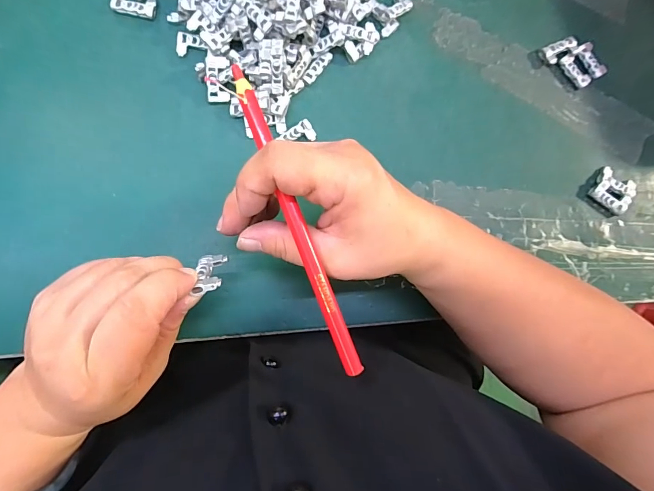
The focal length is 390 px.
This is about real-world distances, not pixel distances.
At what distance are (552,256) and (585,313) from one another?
0.081 m

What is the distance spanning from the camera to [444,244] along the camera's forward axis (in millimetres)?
218

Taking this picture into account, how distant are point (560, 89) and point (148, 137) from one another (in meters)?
0.331

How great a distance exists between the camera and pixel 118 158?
26.7 cm

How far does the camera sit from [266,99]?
0.274m

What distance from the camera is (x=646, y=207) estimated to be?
0.340m

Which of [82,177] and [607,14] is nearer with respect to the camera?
[82,177]

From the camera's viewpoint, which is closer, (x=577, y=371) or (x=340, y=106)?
(x=577, y=371)

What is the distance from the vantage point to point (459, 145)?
314mm

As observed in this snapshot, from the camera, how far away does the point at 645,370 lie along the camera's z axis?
251mm

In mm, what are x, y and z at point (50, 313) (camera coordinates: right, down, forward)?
(-124, 31, 164)

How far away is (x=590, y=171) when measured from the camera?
1.088 feet

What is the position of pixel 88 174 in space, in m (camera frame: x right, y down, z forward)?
(-0.170, -0.050, 0.262)

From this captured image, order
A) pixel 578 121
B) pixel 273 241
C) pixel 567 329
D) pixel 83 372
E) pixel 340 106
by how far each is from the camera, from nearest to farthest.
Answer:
1. pixel 83 372
2. pixel 273 241
3. pixel 567 329
4. pixel 340 106
5. pixel 578 121

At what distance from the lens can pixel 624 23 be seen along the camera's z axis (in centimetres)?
34.5

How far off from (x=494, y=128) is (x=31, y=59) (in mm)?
354

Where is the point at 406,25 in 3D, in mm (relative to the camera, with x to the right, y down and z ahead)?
(62, -176, 314)

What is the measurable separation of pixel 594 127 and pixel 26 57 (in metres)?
0.443

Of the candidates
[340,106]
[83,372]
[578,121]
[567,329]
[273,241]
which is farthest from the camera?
[578,121]

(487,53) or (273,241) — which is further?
(487,53)

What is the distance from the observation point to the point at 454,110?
12.41 inches

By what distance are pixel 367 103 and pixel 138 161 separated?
178 mm

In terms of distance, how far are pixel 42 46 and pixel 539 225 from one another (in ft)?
1.304
